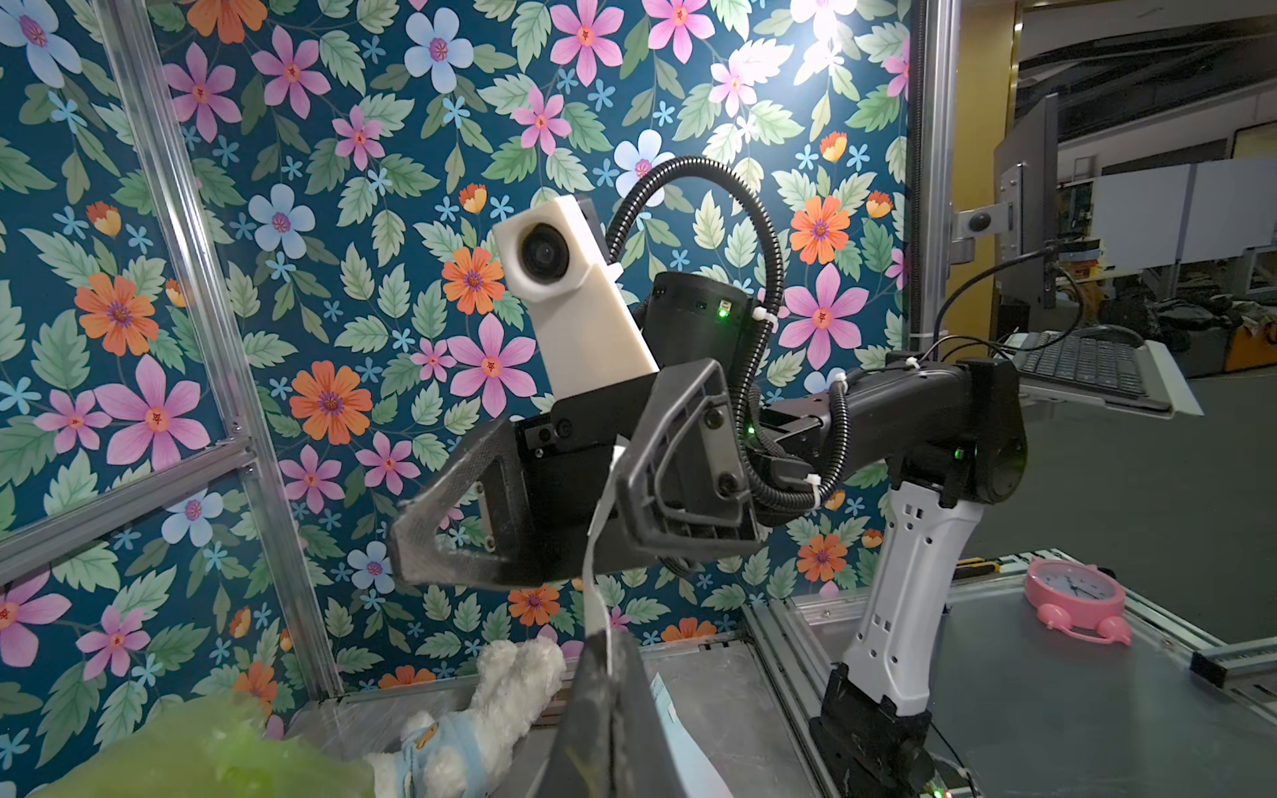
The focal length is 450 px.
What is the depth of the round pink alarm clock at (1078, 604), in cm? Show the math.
True span ≈ 11.6 cm
Opposite edges: (1073, 637), (1086, 565)
Span in the image = √((1086 - 1073)² + (637 - 565)²) = 73 px
Distance = focal length × true span / span in the image = 450 × 11.6 / 73 = 71.5 cm
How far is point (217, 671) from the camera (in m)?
0.590
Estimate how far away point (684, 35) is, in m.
0.595
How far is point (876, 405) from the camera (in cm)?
33.1
